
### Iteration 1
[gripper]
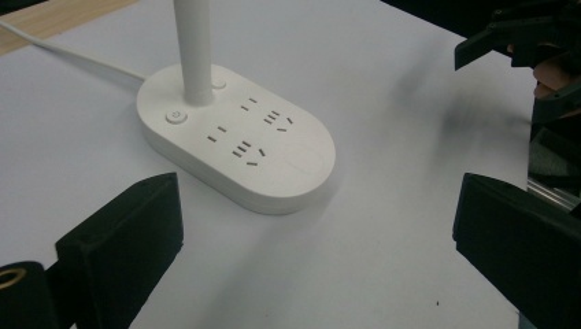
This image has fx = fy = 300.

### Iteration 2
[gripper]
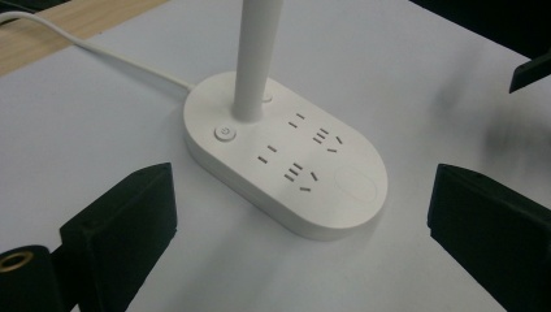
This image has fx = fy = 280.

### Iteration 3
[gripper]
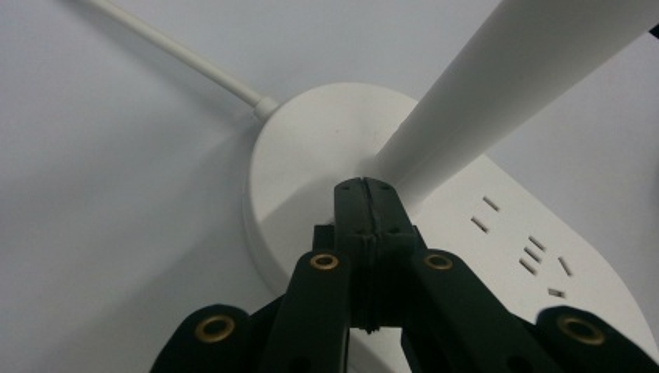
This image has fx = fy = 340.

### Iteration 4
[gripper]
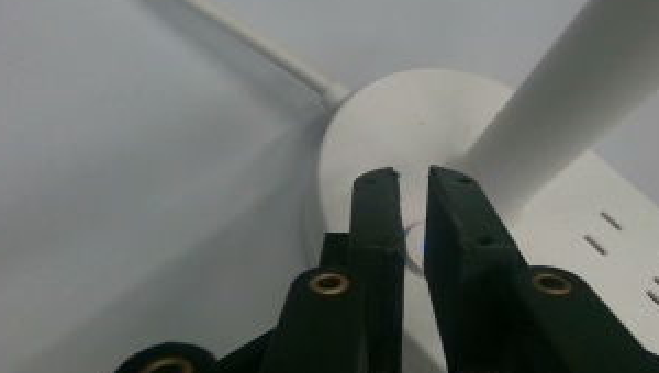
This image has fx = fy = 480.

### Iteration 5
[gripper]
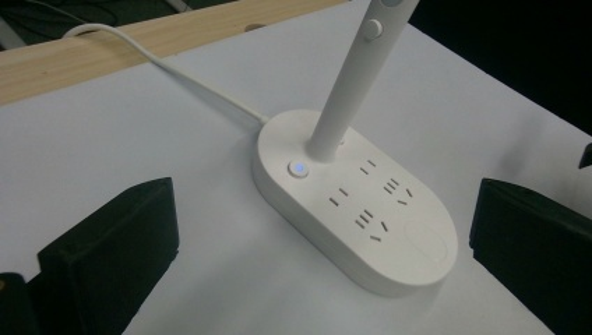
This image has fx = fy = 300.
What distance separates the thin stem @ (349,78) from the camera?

~183 millimetres

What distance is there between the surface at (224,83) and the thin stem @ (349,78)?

~172 millimetres

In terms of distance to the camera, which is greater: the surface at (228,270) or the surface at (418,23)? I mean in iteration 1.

the surface at (418,23)

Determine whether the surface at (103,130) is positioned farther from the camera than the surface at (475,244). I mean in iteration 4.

yes

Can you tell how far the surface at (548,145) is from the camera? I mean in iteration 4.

~106 millimetres

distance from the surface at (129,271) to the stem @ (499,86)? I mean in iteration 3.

~122 millimetres

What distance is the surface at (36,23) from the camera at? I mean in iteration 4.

~178 millimetres

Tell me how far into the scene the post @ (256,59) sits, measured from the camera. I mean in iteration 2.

~176 millimetres

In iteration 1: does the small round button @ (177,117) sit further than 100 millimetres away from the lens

yes

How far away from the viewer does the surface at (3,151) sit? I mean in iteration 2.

~212 millimetres

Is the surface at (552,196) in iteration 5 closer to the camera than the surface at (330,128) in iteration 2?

no

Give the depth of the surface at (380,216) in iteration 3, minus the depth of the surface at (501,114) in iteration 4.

-34 millimetres

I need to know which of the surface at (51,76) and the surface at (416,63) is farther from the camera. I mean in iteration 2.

the surface at (416,63)

